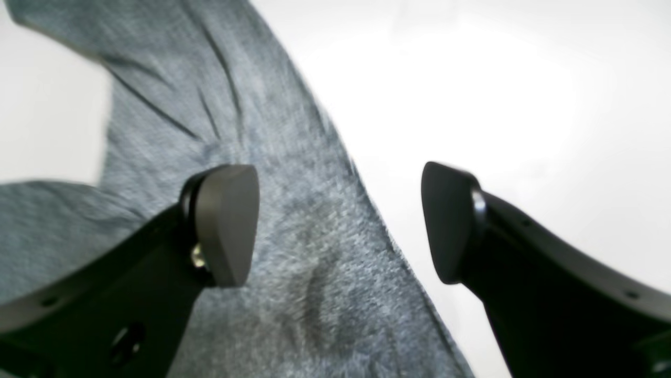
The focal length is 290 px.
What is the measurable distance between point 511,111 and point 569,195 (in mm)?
65

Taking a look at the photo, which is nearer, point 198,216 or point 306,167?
point 198,216

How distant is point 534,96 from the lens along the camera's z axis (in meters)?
0.182

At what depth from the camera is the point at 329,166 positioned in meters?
0.192

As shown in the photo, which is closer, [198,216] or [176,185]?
[198,216]

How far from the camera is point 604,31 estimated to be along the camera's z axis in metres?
0.178

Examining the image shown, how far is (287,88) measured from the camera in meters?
0.191

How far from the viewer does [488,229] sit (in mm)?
74

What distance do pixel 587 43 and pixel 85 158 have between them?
1.140ft

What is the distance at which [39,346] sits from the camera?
4.2 cm

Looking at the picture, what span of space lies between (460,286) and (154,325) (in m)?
0.178

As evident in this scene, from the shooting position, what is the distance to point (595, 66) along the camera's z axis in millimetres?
179

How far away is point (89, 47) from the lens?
0.198 m

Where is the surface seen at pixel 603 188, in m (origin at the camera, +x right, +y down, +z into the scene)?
(0.169, -0.001, 0.181)

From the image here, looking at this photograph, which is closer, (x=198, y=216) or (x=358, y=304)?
(x=198, y=216)

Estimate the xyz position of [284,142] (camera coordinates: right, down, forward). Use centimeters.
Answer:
(-3.6, -3.2, 19.4)

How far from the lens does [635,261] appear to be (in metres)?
0.182

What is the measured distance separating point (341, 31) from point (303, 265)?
0.158m

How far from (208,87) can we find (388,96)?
0.122 meters

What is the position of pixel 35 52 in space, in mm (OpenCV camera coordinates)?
(-218, -99, 203)

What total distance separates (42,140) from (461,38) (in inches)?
11.87
